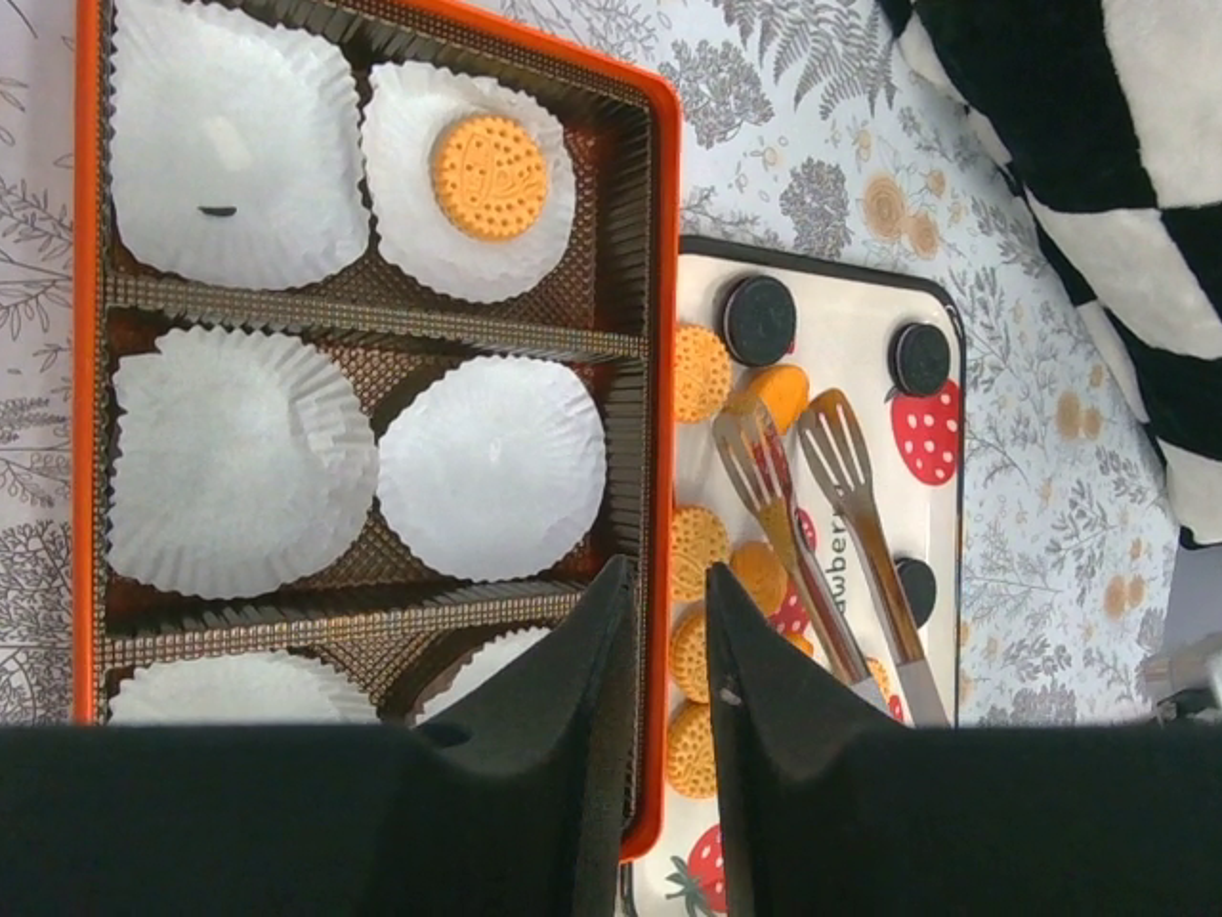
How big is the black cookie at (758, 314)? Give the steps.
True span ≈ 4.5 cm
Edges: (758, 276), (758, 365)
Apparent span = 365 − 276 = 89 px
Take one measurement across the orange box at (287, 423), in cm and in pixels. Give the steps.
True span ≈ 20.1 cm
Edges: (75, 419), (671, 432)
Apparent span = √((671 − 75)² + (432 − 419)²) = 596 px
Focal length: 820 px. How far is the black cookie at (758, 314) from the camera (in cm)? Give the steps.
Depth = focal length × true span ÷ apparent span = 820 × 4.5 ÷ 89 = 41.5 cm
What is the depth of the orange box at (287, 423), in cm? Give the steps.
Depth = focal length × true span ÷ apparent span = 820 × 20.1 ÷ 596 = 27.7 cm
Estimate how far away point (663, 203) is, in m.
0.33
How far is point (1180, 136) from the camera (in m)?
0.43
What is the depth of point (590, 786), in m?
0.07
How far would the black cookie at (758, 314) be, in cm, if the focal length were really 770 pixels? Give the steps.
Depth = focal length × true span ÷ apparent span = 770 × 4.5 ÷ 89 = 38.9 cm
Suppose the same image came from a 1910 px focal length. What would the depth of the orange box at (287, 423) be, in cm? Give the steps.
Depth = focal length × true span ÷ apparent span = 1910 × 20.1 ÷ 596 = 64.4 cm
